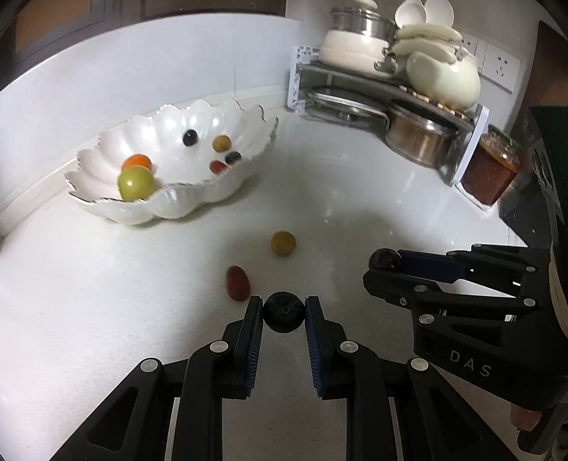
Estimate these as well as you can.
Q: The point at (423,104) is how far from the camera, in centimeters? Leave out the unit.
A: 30.1
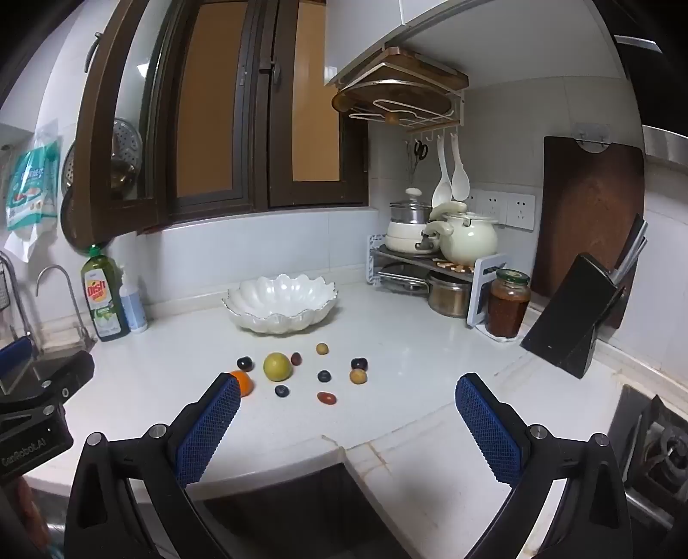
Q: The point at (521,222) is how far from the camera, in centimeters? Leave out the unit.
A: 56.1
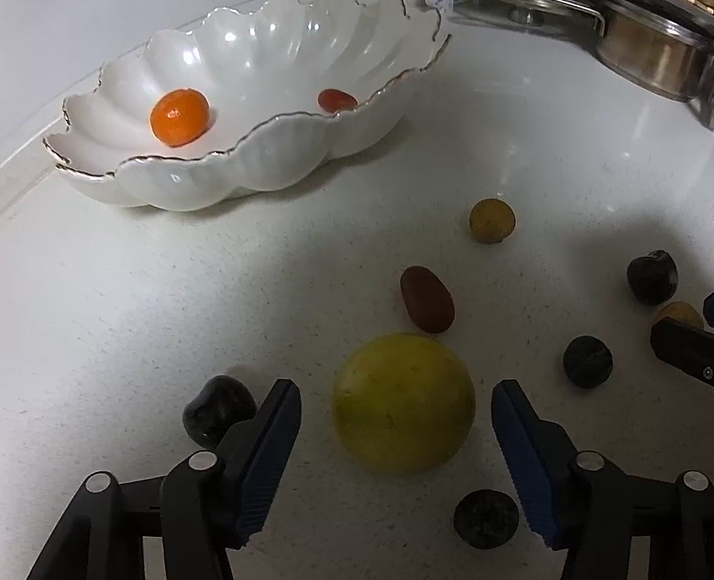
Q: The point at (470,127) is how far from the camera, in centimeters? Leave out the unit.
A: 24.7
